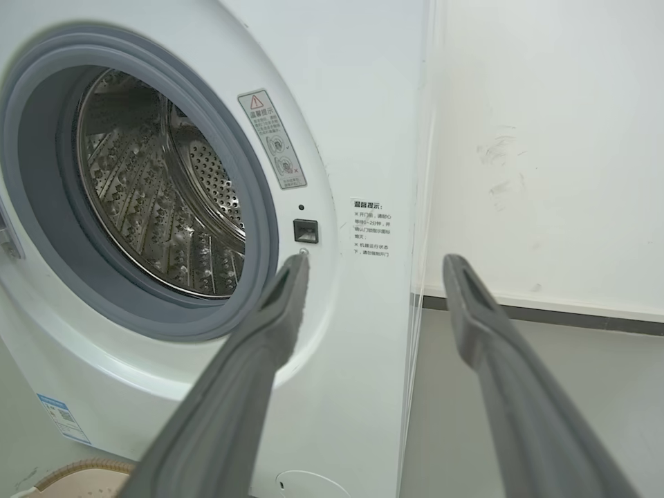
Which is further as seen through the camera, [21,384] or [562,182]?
[21,384]

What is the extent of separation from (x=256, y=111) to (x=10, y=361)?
3.418 feet

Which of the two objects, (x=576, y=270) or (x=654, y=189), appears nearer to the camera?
(x=654, y=189)

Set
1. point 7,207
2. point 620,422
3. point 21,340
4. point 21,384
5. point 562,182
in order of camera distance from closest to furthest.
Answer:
point 7,207 → point 21,340 → point 620,422 → point 562,182 → point 21,384

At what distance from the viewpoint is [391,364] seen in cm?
33.2

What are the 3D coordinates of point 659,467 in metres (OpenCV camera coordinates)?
(0.577, 0.391, 0.514)

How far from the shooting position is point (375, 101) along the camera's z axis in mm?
233

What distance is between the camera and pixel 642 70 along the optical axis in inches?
23.55

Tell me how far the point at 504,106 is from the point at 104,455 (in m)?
1.059

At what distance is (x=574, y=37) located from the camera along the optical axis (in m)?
0.621

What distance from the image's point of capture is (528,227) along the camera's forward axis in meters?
0.803

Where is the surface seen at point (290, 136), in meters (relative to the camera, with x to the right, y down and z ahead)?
(-0.034, -0.093, 0.284)

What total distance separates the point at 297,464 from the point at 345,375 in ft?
0.649

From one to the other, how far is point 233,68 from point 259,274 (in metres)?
0.187

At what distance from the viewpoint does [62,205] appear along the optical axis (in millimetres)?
469

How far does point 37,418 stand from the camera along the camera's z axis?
0.738 metres

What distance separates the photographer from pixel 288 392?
0.394 meters

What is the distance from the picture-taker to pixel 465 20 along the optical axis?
2.231ft

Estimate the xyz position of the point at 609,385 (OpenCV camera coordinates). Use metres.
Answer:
(0.618, 0.307, 0.681)

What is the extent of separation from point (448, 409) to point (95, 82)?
78.7 cm

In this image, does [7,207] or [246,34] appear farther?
[7,207]

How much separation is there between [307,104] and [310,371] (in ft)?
0.872

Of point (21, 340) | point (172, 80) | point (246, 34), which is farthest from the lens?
point (21, 340)
